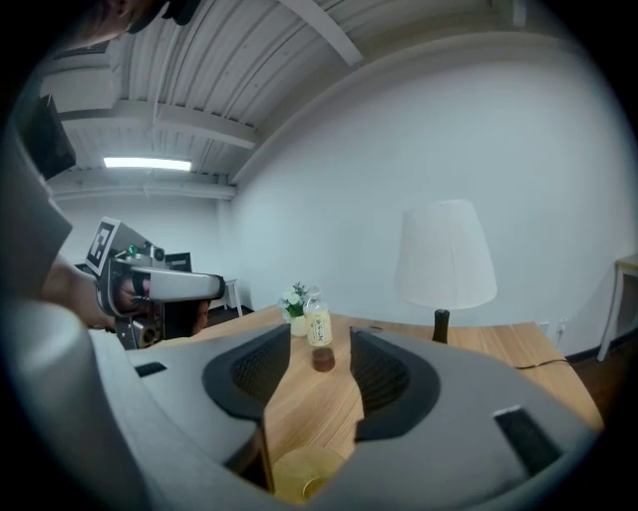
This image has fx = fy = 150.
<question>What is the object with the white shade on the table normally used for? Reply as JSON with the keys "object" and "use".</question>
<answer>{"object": "table lamp", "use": "giving light"}</answer>
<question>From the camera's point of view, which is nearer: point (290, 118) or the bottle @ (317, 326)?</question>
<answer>The bottle @ (317, 326)</answer>
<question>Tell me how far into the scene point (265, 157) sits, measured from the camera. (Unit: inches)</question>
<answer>~71.3 inches</answer>
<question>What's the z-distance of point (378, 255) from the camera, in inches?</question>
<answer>~41.4 inches</answer>
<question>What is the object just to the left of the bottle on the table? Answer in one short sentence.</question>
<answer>It is a small pot with white flowers and green leaves.</answer>
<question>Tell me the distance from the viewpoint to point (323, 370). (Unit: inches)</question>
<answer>~12.2 inches</answer>
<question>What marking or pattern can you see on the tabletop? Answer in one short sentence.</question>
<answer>The tabletop has a light brown wood-grain pattern.</answer>
